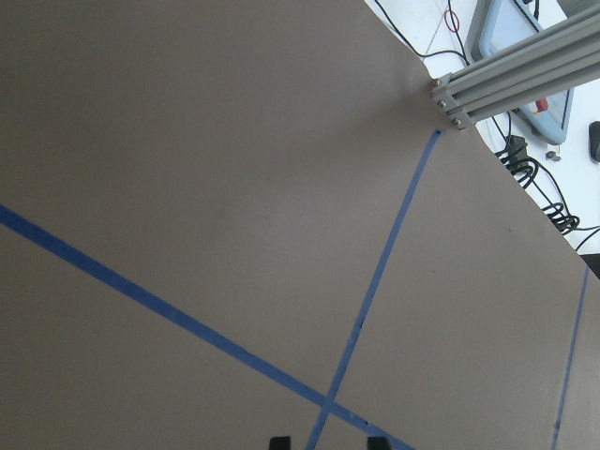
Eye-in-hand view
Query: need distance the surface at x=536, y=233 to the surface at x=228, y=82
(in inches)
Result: Approx. 19.8 in
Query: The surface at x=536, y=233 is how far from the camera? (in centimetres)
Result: Approx. 63.8 cm
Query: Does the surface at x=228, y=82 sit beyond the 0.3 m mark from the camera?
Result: Yes
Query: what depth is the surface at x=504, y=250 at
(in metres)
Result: Approx. 0.584 m
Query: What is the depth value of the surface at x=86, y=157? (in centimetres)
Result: Approx. 30.2 cm
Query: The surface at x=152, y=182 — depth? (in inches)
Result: Approx. 12.8 in
